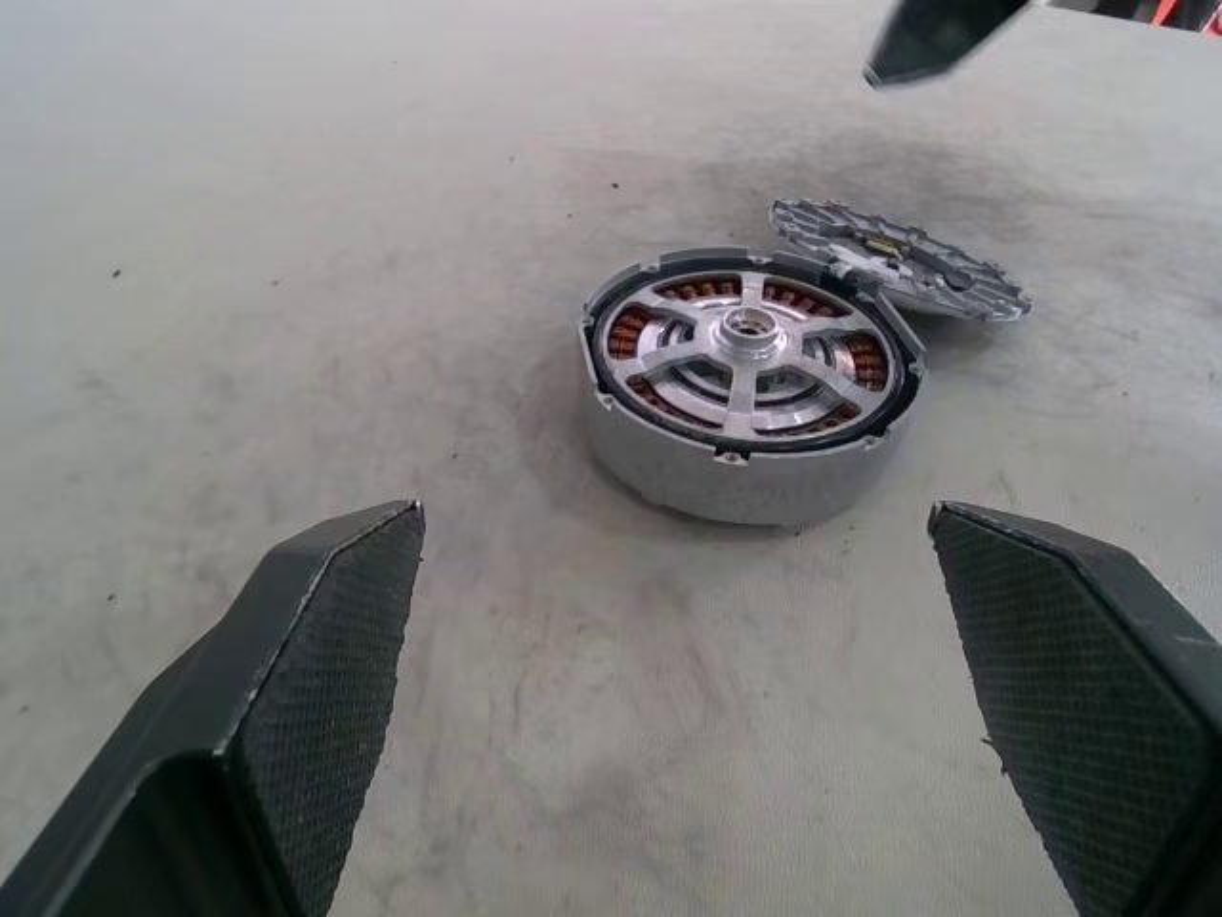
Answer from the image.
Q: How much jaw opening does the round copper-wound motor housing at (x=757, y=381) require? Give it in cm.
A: That'd be about 8.6 cm.
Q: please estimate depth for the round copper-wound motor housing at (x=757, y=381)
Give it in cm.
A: 19.5 cm from the camera.
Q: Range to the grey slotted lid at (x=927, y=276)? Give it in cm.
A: The depth is 24.7 cm.
